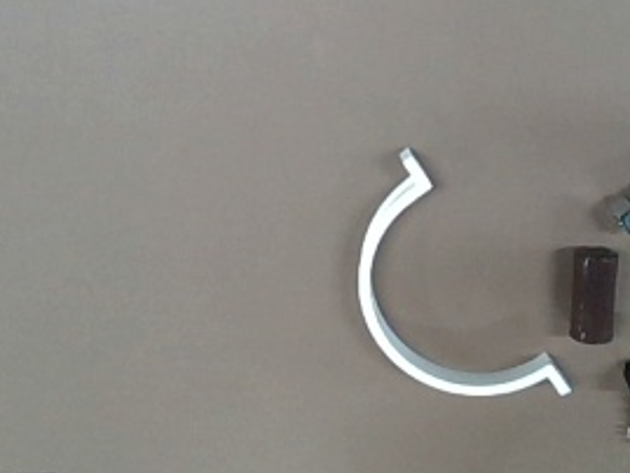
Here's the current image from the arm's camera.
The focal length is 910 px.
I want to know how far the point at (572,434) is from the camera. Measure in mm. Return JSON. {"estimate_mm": 650}
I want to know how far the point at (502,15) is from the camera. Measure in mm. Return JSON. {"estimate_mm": 578}
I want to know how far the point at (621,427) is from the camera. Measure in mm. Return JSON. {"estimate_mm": 646}
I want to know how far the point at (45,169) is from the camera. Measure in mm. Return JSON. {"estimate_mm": 632}
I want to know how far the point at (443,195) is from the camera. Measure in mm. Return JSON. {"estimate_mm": 612}
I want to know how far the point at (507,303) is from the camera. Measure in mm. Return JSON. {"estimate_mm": 628}
